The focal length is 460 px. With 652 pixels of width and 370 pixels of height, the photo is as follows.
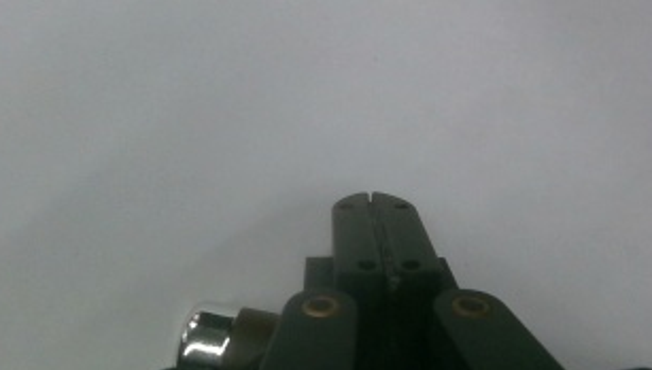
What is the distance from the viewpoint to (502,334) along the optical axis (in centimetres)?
6.5

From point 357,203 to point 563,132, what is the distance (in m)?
0.066

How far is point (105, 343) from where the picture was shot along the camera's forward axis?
103 millimetres

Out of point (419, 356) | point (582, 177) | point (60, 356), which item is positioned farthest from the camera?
point (582, 177)

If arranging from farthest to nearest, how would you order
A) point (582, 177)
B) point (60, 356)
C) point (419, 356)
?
point (582, 177)
point (60, 356)
point (419, 356)

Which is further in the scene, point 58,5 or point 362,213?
point 58,5

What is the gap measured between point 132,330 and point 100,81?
0.221 feet

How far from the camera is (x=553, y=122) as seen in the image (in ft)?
0.424

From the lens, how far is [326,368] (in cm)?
5.8

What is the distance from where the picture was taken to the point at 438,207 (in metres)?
0.119

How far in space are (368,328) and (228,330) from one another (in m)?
0.025

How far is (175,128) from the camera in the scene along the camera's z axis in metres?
0.122

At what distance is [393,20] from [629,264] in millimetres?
92

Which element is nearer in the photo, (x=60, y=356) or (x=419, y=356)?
(x=419, y=356)

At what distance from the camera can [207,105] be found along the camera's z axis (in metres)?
0.125

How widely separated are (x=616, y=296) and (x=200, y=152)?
11.1 cm

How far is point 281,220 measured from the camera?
0.378 feet

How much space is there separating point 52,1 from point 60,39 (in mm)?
14

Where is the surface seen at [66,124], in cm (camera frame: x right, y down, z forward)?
(-6.8, -1.6, 12.1)

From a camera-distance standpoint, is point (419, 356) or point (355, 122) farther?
point (355, 122)

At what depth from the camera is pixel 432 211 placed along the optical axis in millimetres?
118

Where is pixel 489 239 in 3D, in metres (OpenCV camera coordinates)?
(0.041, 0.014, 0.116)

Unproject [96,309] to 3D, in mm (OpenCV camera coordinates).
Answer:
(-53, 29, 105)
